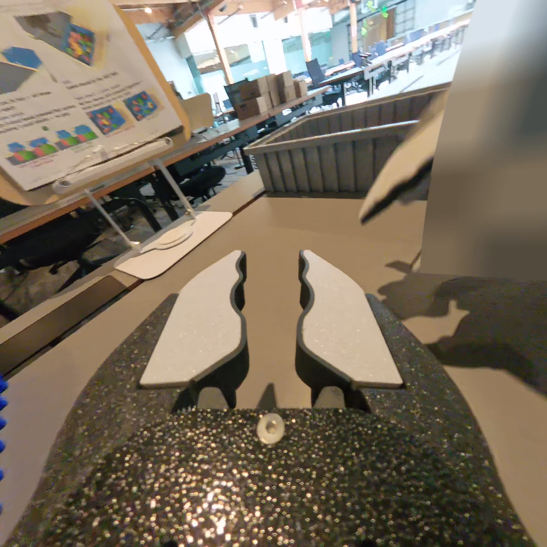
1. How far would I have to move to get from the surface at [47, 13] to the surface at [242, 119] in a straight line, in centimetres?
Roughly 242.7 cm.
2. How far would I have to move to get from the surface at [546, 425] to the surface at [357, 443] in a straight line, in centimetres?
Roughly 17.3 cm.
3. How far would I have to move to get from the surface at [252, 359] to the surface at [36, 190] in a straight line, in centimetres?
Roughly 42.6 cm.
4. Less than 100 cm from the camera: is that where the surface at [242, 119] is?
No
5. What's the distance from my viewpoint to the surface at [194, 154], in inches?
Approximately 69.2 in.
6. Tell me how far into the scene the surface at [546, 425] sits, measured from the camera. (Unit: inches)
Looks like 5.2 in.
